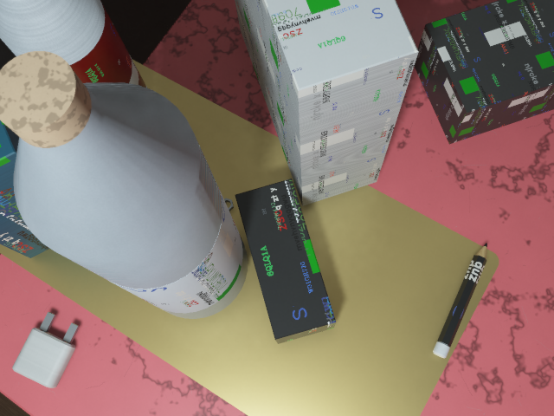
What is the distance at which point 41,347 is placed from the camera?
47.8 centimetres

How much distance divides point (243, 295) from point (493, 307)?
0.640ft

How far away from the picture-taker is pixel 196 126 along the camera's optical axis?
1.777ft

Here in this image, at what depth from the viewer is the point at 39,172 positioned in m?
0.24

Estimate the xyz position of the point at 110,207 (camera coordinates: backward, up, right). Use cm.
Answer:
(-25.1, 0.0, -6.8)

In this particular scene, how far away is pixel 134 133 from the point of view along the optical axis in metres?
0.25

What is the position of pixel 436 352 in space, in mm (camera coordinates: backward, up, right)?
(-469, -108, 120)

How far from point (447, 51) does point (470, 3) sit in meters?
0.11

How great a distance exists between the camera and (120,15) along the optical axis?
0.92 meters

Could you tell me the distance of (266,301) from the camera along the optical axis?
1.479 feet

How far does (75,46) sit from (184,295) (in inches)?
6.98

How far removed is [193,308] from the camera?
44.2cm

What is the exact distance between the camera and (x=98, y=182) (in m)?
0.24

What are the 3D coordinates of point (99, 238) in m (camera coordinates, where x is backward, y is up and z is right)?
(-0.261, -0.013, -0.075)

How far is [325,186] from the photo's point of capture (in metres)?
0.48

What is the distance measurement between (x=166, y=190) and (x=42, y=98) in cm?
7.2

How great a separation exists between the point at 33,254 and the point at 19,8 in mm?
218
